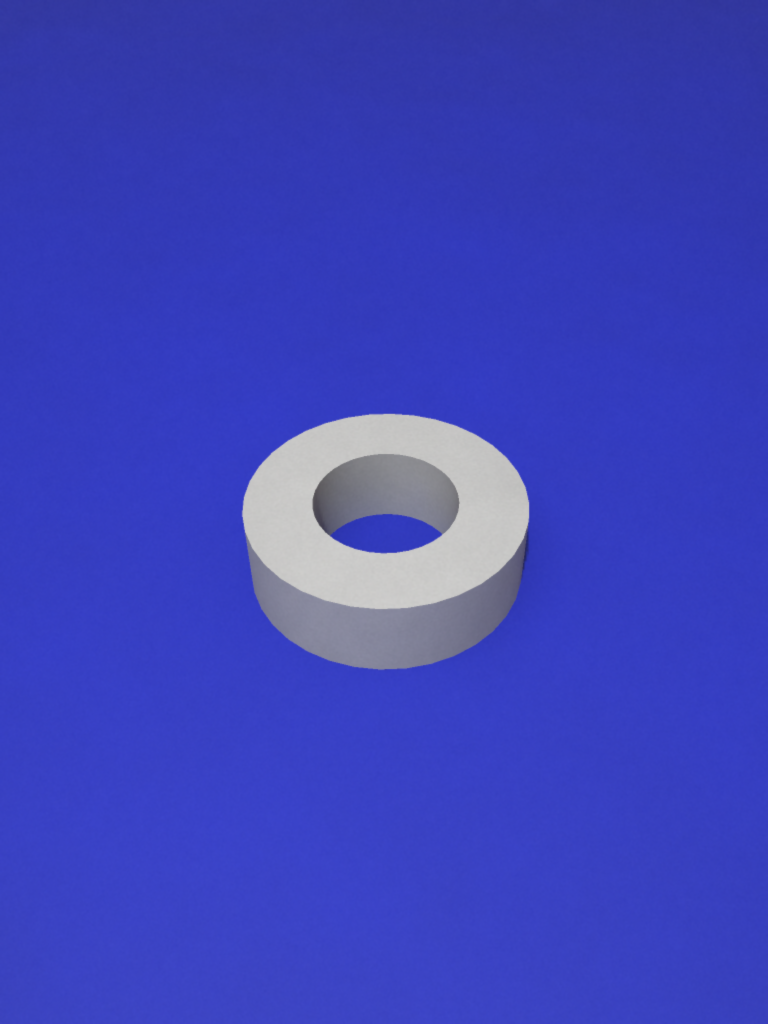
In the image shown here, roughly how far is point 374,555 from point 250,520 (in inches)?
1.13

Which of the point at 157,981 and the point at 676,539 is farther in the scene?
the point at 676,539

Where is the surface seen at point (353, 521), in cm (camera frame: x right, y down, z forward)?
(-0.7, 0.2, 22.9)

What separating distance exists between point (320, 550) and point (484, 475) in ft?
0.139

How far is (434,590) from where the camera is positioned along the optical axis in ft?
0.614

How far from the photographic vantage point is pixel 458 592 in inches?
7.35

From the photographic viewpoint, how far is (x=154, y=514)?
0.761 ft

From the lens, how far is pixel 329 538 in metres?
0.198

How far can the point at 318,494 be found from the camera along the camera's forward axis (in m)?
0.212

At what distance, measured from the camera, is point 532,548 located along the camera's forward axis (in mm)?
222

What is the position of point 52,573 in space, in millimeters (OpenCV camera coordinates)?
(-76, 14, 218)

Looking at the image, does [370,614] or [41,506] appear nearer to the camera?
[370,614]

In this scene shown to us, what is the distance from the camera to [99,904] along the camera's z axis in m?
0.161

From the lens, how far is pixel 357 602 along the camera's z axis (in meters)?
0.185

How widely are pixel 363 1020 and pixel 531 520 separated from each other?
119 millimetres

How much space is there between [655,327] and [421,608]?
150mm

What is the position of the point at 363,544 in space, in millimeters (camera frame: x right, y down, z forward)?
(-5, 8, 224)

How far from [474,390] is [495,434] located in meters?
0.020

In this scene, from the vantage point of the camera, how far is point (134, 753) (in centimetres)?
18.3

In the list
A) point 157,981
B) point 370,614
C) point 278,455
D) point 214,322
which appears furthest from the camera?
point 214,322

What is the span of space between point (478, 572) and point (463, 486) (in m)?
0.026

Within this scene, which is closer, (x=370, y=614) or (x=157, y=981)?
(x=157, y=981)

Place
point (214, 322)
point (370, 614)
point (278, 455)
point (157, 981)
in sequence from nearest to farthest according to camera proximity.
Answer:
1. point (157, 981)
2. point (370, 614)
3. point (278, 455)
4. point (214, 322)
